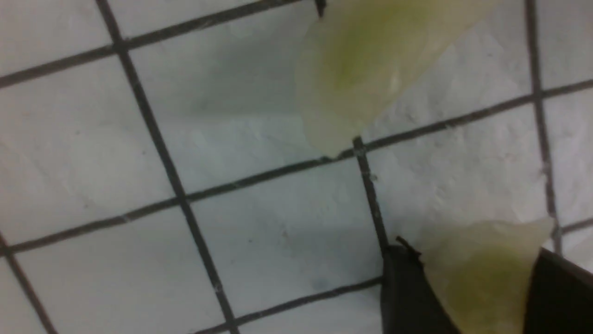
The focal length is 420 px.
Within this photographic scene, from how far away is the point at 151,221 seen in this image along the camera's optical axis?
0.354ft

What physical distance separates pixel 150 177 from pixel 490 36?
0.09 m

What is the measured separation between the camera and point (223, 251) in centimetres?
11.2

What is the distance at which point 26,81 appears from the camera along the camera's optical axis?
9.7 cm

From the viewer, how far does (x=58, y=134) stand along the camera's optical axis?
0.10 m

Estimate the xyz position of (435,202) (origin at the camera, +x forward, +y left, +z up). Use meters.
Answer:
(0.113, -0.037, -0.008)

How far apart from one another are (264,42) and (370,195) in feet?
0.15

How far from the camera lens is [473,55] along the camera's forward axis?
0.10 metres

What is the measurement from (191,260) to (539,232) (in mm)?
95

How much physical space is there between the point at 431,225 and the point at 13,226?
10.8 centimetres

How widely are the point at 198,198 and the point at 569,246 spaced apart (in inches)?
4.09

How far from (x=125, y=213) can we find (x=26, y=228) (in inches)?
0.98

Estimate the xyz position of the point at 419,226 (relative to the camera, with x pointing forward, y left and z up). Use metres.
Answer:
(0.114, -0.033, -0.015)

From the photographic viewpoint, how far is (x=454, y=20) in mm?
98

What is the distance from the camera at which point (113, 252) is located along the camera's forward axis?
0.11 meters

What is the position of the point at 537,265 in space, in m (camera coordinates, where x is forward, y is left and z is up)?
(0.103, -0.058, -0.023)

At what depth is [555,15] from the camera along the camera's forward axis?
102mm

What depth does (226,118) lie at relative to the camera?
103mm
